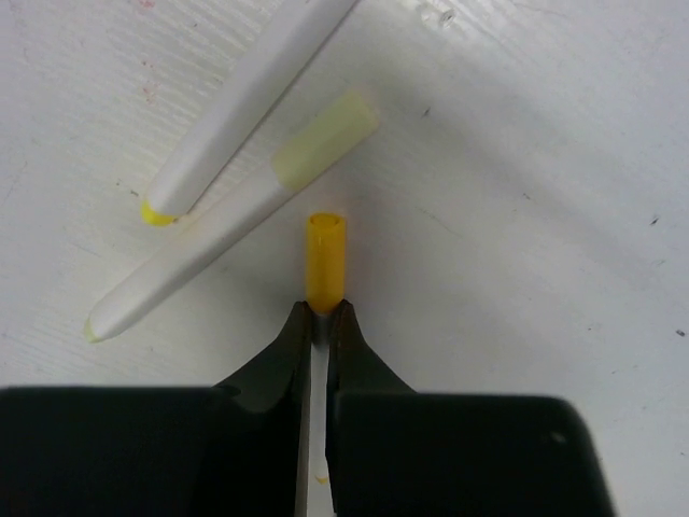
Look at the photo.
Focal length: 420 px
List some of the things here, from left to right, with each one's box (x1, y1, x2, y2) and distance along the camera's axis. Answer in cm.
1. white marker: [84, 92, 378, 343]; 11.2 cm
2. white marker: [142, 0, 356, 225]; 10.5 cm

